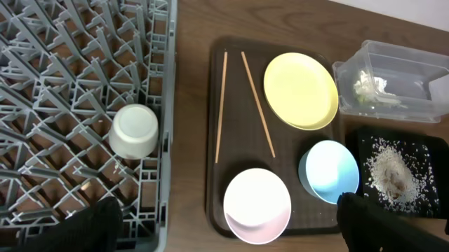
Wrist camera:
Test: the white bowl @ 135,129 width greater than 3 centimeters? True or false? true
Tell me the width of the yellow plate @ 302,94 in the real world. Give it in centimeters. approx. 18.7 centimeters
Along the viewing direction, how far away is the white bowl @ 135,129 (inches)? approx. 12.0 inches
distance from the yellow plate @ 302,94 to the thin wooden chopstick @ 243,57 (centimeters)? approx. 15.7 centimeters
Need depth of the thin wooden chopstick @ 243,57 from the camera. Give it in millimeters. approx. 503 millimeters
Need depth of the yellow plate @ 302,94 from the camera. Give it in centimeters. approx. 51.6 centimeters
